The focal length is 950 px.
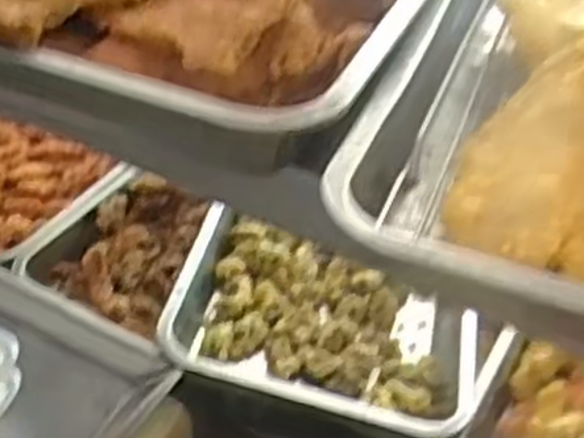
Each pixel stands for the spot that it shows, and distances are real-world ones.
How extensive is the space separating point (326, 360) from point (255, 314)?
0.254ft

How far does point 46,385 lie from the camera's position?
0.739m

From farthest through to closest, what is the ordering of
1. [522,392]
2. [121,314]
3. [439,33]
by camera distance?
1. [121,314]
2. [522,392]
3. [439,33]

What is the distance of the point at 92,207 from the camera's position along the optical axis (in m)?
1.011

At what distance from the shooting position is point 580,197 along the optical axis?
14.72 inches

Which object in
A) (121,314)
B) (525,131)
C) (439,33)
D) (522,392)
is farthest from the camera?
(121,314)

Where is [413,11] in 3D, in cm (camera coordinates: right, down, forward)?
(5.7, -10.0, 46.3)

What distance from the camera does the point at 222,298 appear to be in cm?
87.2

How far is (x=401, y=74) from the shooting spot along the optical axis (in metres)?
0.441

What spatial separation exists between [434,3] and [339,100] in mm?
115

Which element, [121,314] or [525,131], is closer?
[525,131]

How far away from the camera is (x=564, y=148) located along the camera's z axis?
0.385 metres

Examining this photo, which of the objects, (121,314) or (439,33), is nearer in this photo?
(439,33)

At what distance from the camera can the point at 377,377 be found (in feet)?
2.731

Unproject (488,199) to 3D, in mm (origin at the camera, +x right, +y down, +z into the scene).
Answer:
(75, -7, 374)

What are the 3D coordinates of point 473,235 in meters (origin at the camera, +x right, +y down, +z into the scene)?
(0.067, 0.006, 0.364)

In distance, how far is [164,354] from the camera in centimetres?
75.3

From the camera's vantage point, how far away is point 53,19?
1.390 ft

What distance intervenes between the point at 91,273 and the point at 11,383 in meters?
0.273

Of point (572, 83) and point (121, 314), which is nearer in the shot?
point (572, 83)

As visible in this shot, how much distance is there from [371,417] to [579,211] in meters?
0.436

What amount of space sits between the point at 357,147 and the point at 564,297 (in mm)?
105
